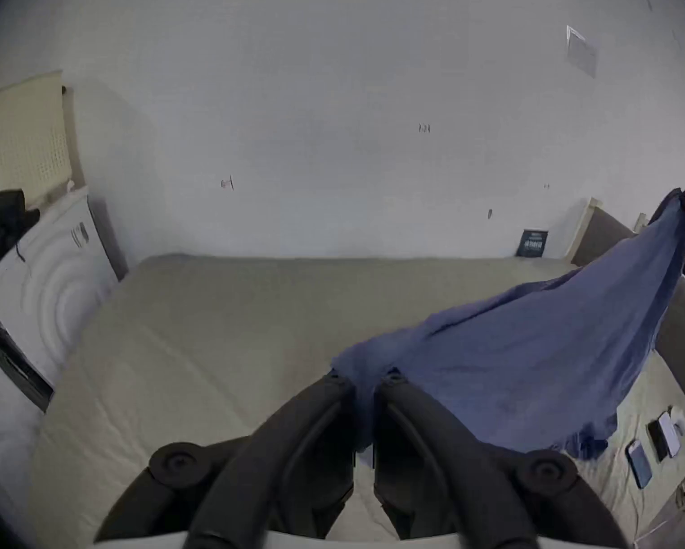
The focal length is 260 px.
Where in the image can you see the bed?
(214, 330)

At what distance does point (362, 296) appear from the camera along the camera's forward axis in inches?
30.33

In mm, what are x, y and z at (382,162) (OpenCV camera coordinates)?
(125, -359, 756)

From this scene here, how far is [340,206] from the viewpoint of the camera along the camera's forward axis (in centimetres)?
84.3

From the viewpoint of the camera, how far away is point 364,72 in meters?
0.584

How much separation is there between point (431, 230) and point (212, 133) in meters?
0.844

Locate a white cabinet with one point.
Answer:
[42,284]

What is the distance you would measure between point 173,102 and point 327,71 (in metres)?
0.513

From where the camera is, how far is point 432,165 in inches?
30.08

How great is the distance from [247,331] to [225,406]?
0.714ft

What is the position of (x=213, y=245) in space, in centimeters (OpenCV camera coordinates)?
(-50.2, -10.3, 91.0)

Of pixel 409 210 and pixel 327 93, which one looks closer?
pixel 327 93

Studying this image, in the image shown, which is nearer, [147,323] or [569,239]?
[147,323]

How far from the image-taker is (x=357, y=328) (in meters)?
0.663

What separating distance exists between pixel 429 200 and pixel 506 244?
1.470 feet

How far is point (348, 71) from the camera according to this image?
22.97 inches

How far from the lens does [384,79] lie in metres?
0.596

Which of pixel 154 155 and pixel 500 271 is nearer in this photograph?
pixel 154 155

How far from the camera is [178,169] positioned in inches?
28.87
